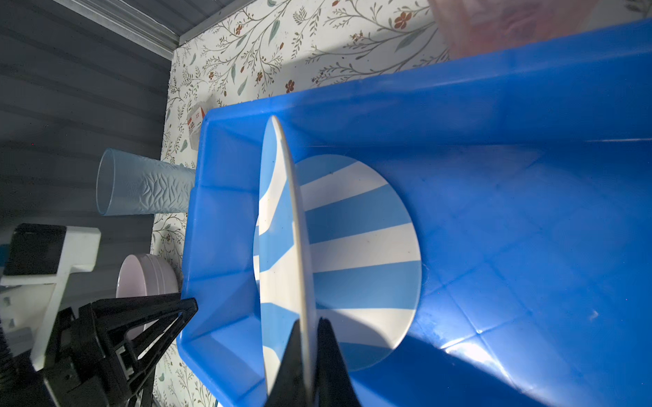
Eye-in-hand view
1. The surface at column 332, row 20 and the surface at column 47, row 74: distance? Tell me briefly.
21.4 inches or so.
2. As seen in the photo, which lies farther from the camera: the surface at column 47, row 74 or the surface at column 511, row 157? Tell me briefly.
Farther: the surface at column 47, row 74
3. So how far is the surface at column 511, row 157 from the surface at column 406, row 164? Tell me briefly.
Just about 2.8 inches.
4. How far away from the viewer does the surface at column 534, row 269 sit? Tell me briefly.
Maybe 6.4 inches.
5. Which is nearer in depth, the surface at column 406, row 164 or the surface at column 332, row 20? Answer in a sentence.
It looks like the surface at column 406, row 164 is nearer.
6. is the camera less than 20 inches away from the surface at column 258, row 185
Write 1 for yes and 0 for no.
1
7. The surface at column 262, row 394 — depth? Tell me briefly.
About 7.5 inches.
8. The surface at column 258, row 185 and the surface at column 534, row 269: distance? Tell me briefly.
Straight line: 10.5 inches.
